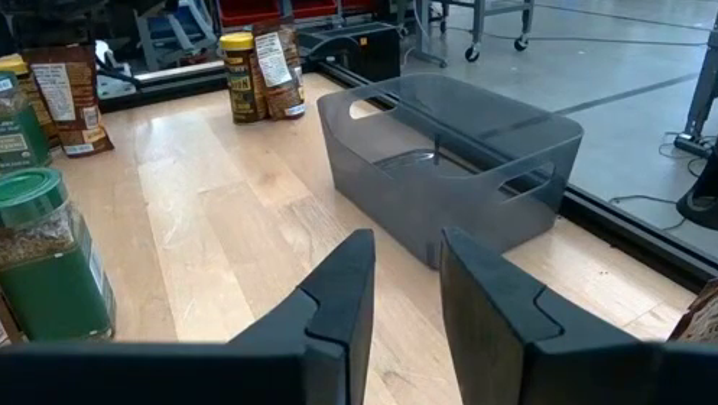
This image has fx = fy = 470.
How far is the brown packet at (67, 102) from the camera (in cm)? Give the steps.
Physical size ≈ 12.3 cm
Endpoints: (56, 46), (79, 157)
Apparent size = √((79 − 56)² + (157 − 46)²) = 113 px
Depth = focal length × physical size ÷ apparent size = 470 × 12.3 ÷ 113 = 51.2 cm
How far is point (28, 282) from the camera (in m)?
0.250
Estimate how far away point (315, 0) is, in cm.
427.4
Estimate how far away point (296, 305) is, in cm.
6.8
